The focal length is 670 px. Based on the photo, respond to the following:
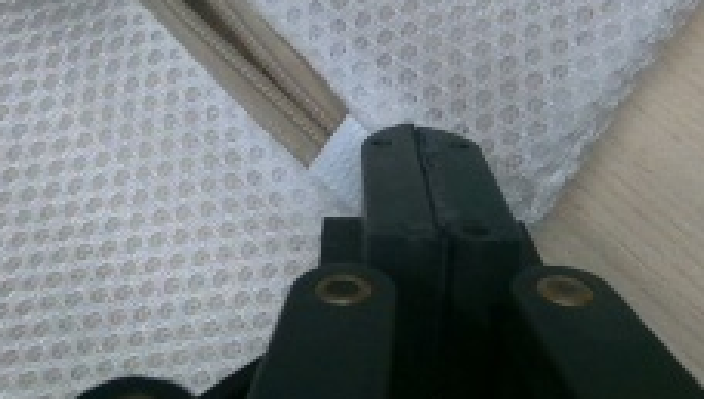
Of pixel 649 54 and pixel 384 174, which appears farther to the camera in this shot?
pixel 649 54

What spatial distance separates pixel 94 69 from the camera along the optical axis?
12.3 centimetres

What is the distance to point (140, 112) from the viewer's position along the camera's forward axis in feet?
0.394

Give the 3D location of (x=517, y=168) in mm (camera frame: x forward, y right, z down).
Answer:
(102, 25, -5)

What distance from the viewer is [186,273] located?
115 mm

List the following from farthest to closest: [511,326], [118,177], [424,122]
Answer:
[118,177] → [424,122] → [511,326]

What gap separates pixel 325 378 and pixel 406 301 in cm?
1.9

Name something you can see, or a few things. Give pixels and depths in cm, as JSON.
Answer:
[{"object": "zipper", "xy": [230, 60], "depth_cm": 11.9}]

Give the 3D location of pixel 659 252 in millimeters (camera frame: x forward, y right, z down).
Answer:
(108, 49, 8)

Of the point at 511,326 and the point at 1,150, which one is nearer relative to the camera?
the point at 511,326

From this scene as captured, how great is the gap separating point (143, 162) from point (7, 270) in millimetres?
30

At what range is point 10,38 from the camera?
0.415 ft

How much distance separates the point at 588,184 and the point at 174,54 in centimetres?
7.6

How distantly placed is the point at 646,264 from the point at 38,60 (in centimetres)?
11.4

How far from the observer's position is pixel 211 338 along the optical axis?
9.8 centimetres

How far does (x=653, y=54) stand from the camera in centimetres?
11.1

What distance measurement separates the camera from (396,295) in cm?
6.8

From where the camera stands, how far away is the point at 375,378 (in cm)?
5.8
